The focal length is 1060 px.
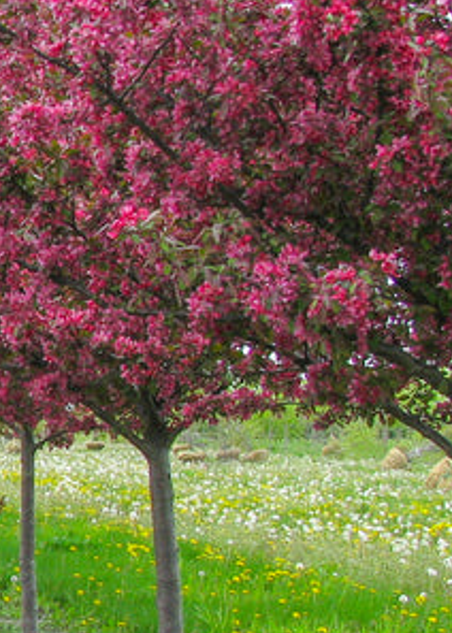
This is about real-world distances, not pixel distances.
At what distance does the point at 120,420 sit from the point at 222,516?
10.9m

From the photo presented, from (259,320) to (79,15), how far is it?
146cm

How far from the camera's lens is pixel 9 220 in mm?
5306

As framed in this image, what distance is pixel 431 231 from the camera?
4.30 metres

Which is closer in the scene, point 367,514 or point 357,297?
point 357,297

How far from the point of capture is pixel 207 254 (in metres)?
4.26

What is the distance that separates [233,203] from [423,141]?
808 mm

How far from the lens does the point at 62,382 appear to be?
6.48 m

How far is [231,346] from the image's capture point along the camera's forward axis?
4.81 m

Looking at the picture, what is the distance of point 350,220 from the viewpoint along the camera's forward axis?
4.39m

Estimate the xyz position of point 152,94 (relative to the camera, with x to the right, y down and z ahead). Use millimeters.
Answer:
(-303, -902, 4348)

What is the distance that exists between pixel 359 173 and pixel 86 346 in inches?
96.5

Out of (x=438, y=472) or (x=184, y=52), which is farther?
(x=438, y=472)

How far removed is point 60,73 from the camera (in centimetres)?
533

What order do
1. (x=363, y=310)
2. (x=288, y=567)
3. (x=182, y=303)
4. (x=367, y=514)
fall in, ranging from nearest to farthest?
(x=363, y=310)
(x=182, y=303)
(x=288, y=567)
(x=367, y=514)

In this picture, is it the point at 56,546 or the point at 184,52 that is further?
the point at 56,546

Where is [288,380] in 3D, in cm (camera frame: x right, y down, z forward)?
(28, 29, 488)

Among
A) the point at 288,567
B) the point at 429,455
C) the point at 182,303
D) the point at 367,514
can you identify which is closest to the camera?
the point at 182,303

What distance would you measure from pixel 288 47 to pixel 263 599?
761 cm

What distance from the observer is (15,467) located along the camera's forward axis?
35.0 m

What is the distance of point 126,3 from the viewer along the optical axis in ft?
13.7

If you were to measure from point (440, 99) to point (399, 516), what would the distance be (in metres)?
14.3

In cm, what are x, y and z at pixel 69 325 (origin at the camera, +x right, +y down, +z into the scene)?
(-85, 5, 570)
